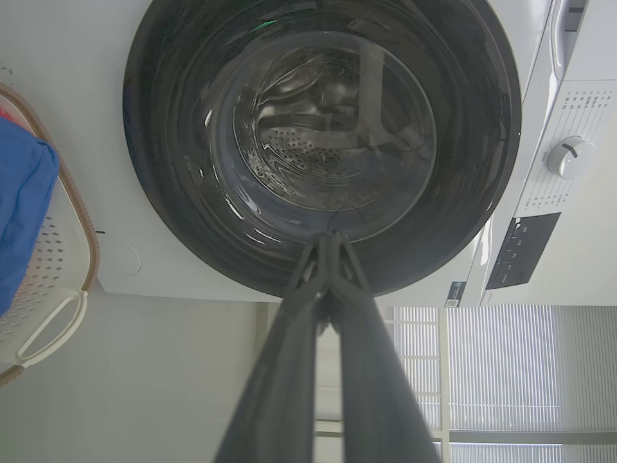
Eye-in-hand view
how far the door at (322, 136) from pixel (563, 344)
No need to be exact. 72 in
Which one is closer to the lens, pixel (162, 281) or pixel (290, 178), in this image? pixel (290, 178)
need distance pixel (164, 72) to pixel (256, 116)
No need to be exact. 5 in
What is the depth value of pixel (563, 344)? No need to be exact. 60 in
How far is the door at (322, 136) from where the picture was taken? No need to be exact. 19 in
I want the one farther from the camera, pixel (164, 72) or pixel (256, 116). pixel (256, 116)
